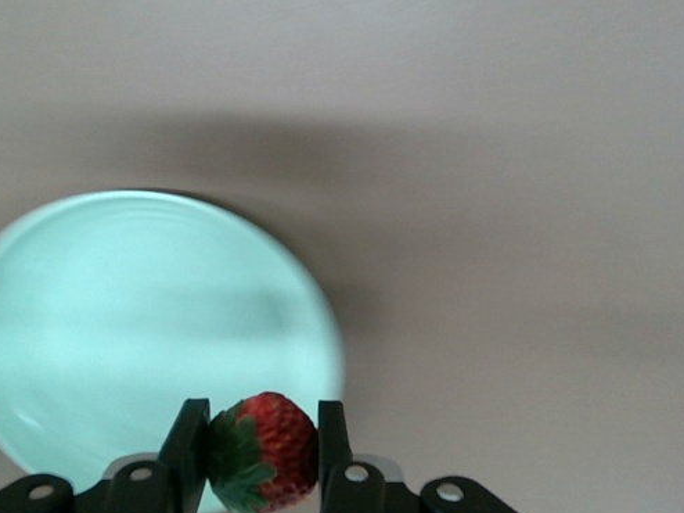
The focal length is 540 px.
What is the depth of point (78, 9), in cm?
25.2
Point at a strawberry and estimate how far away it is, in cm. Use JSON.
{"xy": [265, 440], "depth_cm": 13.9}
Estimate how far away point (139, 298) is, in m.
0.294
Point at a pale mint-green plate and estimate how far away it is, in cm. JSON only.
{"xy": [117, 305], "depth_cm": 29.6}
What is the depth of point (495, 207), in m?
0.281
